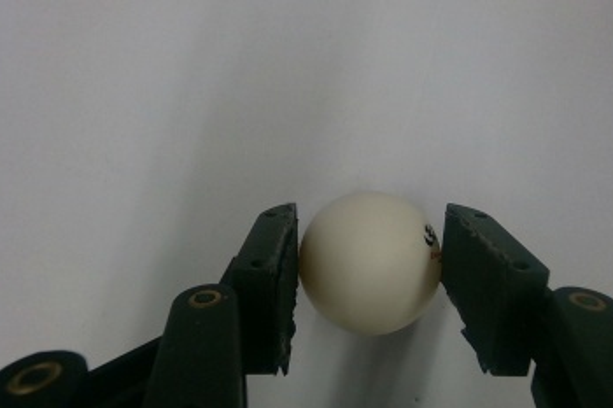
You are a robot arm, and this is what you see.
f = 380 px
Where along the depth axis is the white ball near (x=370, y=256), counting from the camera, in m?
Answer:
approximately 0.082 m
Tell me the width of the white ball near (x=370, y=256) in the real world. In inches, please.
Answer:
approximately 1.3 in
